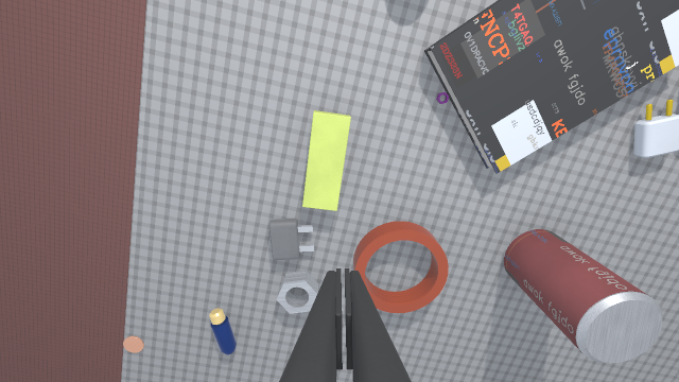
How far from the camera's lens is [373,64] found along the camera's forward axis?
306 mm

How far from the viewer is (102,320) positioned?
1.442 m

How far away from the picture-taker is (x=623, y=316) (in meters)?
0.251

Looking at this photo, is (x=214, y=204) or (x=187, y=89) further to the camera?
(x=214, y=204)

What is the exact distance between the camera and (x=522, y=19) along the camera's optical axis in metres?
0.279

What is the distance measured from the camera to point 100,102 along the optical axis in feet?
3.841

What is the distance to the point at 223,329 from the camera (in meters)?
0.367

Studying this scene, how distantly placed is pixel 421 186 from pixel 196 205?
230mm

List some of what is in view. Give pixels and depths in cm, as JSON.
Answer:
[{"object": "nut", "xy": [446, 98], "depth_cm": 31.4}, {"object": "book", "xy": [550, 67], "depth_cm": 29.1}, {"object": "can", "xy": [584, 297], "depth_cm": 26.2}, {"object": "plug", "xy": [288, 239], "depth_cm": 33.9}, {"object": "block", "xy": [326, 160], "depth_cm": 31.0}]

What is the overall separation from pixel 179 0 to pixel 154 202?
0.188 m

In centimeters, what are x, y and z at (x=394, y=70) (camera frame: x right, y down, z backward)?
(5.0, -11.0, -30.8)

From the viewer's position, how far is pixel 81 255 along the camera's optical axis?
4.413ft

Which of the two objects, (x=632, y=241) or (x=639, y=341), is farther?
(x=632, y=241)

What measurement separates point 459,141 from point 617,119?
0.511 feet

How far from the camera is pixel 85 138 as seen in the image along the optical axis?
1.206 metres

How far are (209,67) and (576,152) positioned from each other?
1.195 feet

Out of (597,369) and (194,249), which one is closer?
(194,249)

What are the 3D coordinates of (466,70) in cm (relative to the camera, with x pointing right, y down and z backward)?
(10.9, -10.4, -29.0)
